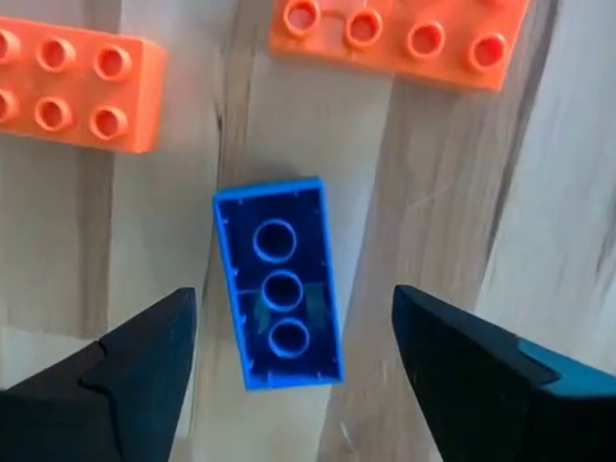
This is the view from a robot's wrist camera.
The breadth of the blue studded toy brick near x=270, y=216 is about 3.0 cm.
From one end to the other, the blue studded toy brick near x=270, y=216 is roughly 6.1 cm.
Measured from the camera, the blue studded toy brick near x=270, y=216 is 12.2 cm away.
